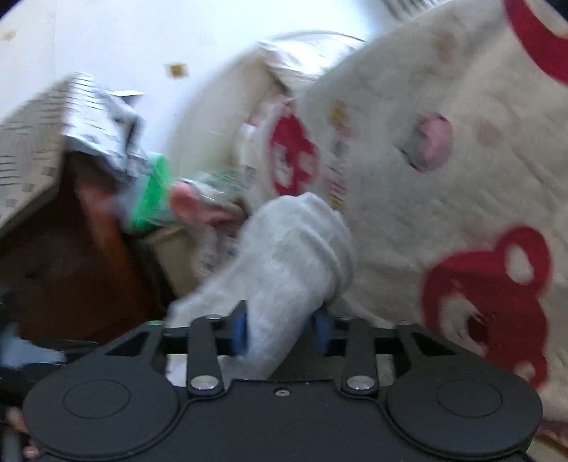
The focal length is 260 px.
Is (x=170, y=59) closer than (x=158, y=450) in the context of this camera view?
No

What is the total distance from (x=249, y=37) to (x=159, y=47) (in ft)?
1.44

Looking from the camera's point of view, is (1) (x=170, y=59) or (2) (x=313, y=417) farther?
(1) (x=170, y=59)

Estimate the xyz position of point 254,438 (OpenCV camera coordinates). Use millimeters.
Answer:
(-5, 35, 40)

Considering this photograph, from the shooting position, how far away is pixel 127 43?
855 millimetres

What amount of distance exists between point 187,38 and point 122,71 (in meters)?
0.35

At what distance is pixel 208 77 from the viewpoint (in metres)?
0.96

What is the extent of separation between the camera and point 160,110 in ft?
3.10

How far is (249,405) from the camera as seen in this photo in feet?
0.16

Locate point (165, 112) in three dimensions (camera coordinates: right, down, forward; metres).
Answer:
(-0.492, -0.571, 0.950)

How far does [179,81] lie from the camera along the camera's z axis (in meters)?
0.95

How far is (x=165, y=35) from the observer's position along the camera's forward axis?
0.90 metres

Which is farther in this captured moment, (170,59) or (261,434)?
(170,59)

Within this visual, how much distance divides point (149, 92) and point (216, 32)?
0.45m

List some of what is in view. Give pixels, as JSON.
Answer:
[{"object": "grey garment", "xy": [284, 256]}]

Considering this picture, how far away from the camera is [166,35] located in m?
0.90

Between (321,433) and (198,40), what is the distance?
141.4 centimetres

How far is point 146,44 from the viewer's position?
0.89m
